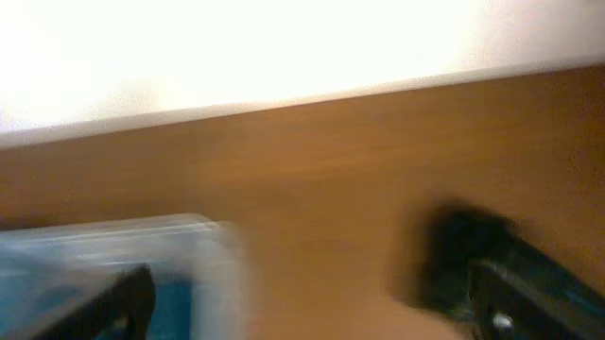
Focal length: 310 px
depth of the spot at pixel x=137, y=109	21 in
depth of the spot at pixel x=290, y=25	17 in
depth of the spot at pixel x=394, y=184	18 in
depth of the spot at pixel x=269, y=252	17 in
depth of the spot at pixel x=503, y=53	20 in
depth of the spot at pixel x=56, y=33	16 in
